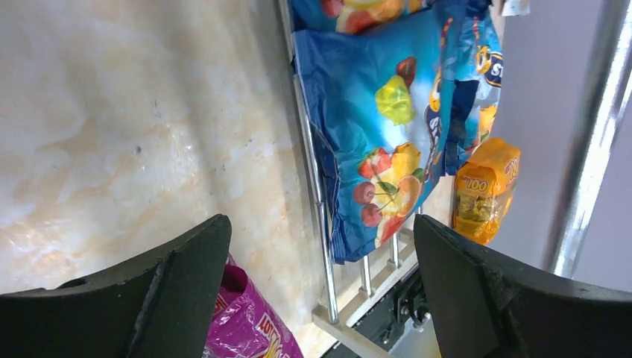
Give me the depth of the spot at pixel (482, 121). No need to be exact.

40 centimetres

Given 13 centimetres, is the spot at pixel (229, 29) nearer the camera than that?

No

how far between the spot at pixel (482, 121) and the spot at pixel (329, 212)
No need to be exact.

25 centimetres

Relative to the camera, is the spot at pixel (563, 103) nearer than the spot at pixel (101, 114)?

No

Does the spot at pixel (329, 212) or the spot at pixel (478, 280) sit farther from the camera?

The spot at pixel (329, 212)

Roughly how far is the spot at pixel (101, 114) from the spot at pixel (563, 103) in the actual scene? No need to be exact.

72 centimetres

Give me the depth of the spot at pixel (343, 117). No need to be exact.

23 centimetres

